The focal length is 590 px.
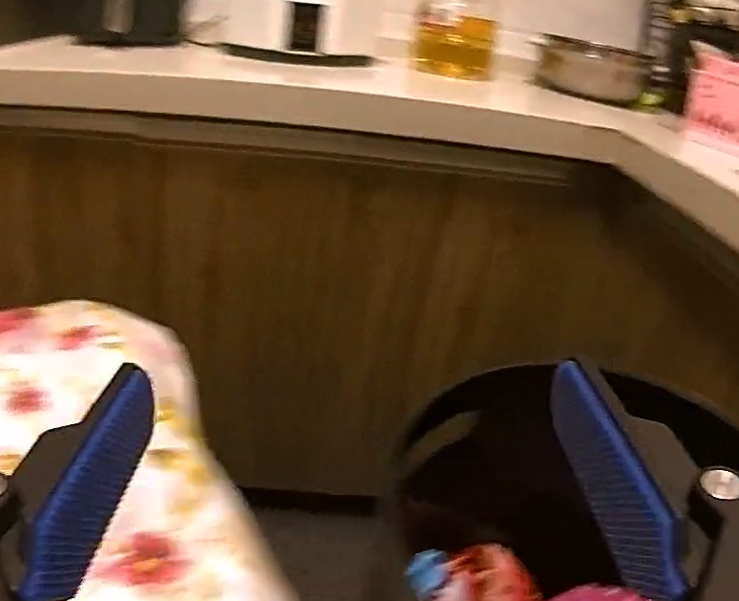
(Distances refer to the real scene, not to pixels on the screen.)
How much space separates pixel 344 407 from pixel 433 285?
254mm

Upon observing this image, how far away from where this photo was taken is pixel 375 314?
84.3 centimetres

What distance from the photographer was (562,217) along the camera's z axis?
0.792m

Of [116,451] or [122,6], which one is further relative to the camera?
[122,6]

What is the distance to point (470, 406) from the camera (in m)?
0.332

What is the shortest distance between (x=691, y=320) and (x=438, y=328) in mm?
381

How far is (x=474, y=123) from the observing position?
2.301 ft

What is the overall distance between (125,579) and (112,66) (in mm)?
669

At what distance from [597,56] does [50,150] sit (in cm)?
97.4

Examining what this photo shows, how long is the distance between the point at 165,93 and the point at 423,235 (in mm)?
390

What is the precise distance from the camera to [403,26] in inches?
45.53

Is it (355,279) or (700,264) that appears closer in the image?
(700,264)

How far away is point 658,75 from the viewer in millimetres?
1032

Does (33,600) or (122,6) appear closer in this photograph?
(33,600)

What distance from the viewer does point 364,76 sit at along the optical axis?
0.808m

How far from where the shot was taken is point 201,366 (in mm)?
870

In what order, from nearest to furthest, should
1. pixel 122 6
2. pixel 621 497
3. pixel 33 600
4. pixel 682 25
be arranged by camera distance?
pixel 33 600 → pixel 621 497 → pixel 122 6 → pixel 682 25

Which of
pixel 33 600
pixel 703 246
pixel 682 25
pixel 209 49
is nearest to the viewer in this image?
pixel 33 600

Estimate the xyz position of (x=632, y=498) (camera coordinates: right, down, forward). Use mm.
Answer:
(41, 32, 81)

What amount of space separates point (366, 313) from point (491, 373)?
20.40 inches

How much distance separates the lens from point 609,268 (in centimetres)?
77.2

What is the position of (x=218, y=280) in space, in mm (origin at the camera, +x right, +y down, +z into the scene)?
(-212, -26, 800)

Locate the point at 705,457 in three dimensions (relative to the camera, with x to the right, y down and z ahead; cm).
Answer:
(20.9, 10.5, 31.3)
